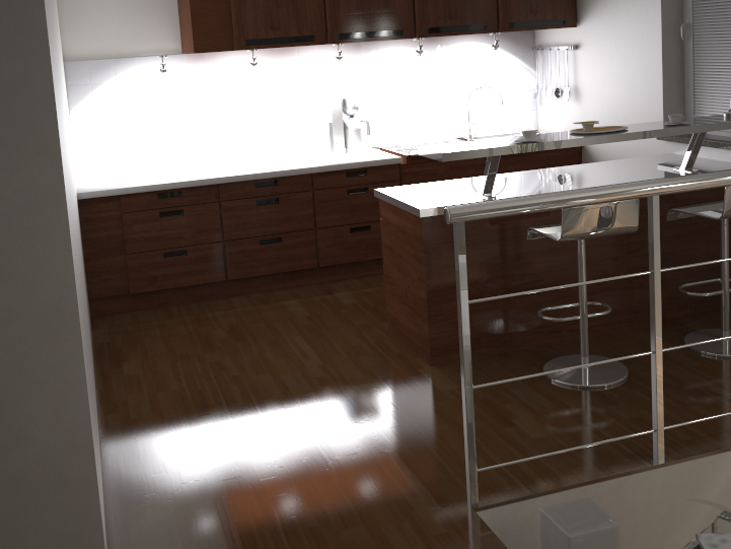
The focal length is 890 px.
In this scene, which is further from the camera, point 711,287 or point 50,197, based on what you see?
point 711,287

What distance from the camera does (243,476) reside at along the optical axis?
11.5 feet

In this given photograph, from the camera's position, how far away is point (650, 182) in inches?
123

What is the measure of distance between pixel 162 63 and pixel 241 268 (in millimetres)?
1403

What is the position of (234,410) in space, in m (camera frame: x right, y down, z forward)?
(-0.59, 0.60, 4.10)

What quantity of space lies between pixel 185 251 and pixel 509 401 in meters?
2.51

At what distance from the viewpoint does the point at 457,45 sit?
6.56 m

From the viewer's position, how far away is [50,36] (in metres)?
2.62

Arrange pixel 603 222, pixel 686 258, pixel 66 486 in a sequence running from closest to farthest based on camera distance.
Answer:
pixel 66 486 → pixel 603 222 → pixel 686 258

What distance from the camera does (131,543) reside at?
122 inches

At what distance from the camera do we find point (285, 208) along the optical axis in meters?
5.79

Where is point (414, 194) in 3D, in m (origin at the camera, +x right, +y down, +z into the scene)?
(0.25, -0.42, 4.62)

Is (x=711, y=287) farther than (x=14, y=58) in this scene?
Yes

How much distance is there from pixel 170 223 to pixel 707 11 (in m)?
3.49

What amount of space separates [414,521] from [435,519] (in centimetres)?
7

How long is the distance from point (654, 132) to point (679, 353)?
108 cm

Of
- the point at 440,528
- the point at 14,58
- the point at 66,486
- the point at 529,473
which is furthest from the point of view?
the point at 529,473

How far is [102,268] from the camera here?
18.1ft

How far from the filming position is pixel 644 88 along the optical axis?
556 cm

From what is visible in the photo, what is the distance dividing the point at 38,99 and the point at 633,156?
4.32m

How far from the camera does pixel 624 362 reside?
4349mm

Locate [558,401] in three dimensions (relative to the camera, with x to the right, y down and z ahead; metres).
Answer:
(0.84, 0.54, 3.98)
